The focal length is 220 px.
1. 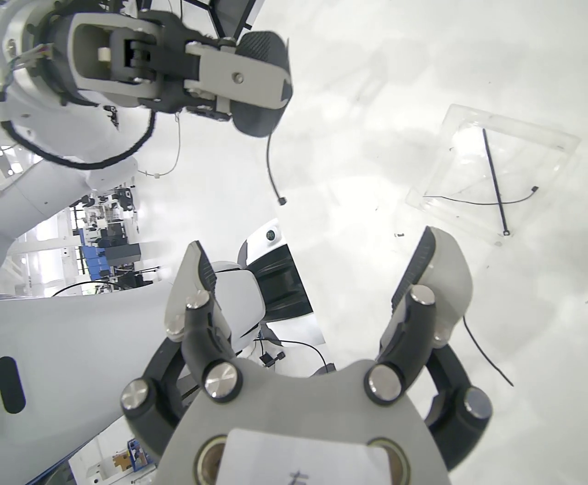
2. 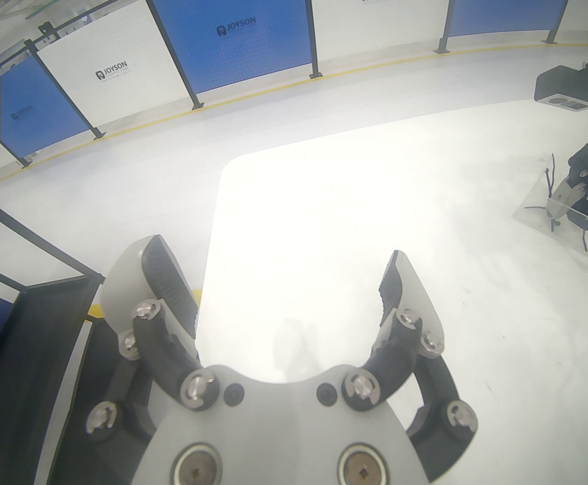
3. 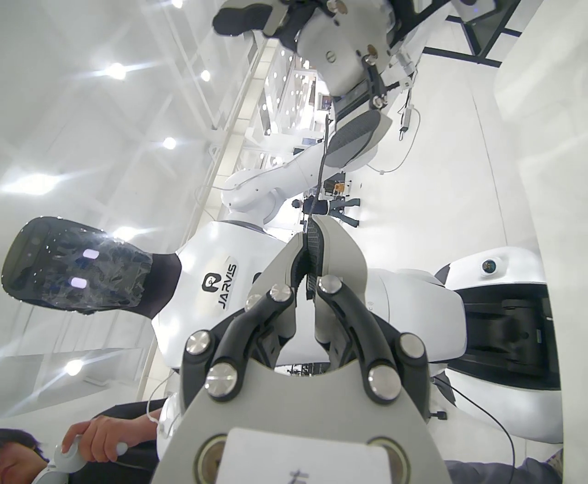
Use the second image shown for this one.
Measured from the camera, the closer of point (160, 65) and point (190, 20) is point (190, 20).
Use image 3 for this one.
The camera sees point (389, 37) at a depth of 0.20m.
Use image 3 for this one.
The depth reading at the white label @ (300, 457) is 0.05m.
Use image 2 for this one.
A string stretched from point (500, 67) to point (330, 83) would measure 1.68m.
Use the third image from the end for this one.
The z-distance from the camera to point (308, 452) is 0.05m.
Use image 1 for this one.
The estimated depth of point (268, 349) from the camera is 1.61m.
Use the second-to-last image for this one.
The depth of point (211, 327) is 0.25m.
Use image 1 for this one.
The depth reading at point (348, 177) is 0.31m.
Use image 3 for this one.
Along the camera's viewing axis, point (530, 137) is 0.33m out.
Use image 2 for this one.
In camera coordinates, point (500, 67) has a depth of 1.89m.
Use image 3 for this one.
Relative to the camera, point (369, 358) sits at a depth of 0.06m.
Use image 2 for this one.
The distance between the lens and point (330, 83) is 2.29m.
